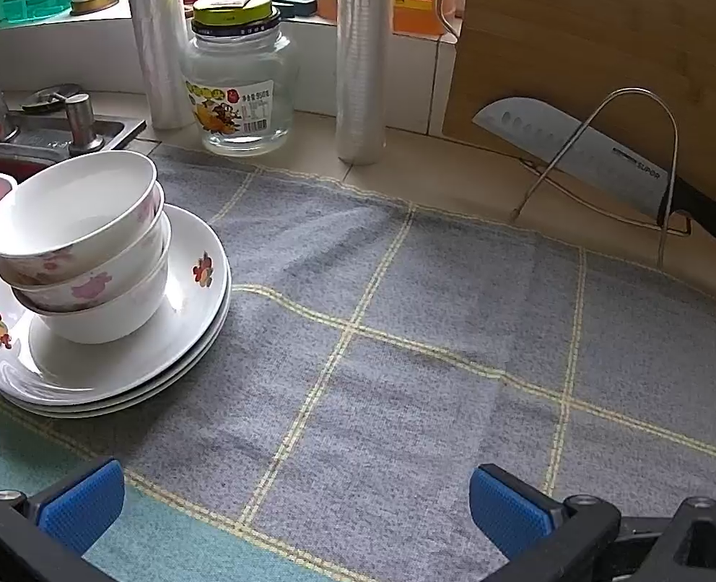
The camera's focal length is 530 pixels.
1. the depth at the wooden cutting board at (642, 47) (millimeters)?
364 millimeters
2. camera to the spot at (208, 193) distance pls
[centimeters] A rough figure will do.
46 centimeters
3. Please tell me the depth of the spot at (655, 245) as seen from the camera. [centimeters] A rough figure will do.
46 centimeters
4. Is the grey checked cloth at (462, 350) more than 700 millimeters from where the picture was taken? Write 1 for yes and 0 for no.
0
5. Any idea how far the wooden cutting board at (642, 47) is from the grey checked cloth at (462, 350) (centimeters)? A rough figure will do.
29 centimeters
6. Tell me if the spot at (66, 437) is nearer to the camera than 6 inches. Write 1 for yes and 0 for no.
0
